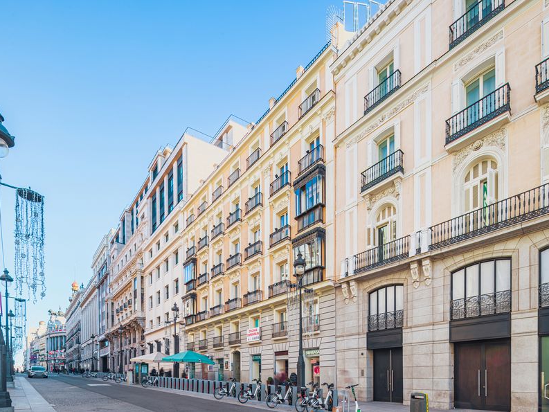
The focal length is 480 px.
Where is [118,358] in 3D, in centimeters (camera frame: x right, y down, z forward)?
(-2403, 2339, 7297)

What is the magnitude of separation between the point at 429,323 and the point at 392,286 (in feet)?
8.79

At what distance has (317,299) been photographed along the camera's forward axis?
80.8 ft

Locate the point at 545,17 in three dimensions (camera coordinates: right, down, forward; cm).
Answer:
(821, -570, 1444)

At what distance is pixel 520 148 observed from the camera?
1479 cm

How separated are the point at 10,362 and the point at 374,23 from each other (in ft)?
127

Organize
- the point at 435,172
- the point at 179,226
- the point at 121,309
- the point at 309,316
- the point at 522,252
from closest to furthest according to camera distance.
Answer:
the point at 522,252, the point at 435,172, the point at 309,316, the point at 179,226, the point at 121,309

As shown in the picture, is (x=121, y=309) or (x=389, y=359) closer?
(x=389, y=359)

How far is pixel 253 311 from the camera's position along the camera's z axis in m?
31.1

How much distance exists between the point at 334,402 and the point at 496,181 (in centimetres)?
888

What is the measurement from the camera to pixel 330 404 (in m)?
16.7

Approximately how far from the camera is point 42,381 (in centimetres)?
4632

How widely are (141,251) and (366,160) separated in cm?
4549

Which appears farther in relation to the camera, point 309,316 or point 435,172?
point 309,316

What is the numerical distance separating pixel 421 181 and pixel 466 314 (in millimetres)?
5376

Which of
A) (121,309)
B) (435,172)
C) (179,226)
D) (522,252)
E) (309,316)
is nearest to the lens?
(522,252)

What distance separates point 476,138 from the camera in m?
16.3

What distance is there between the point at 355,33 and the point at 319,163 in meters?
6.78

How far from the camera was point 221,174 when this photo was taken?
3898 cm

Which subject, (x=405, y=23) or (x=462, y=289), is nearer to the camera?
(x=462, y=289)

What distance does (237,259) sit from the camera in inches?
1337

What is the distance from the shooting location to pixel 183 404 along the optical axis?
65.0 ft

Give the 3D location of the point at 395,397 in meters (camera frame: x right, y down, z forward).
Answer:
(4.82, 7.61, 18.96)
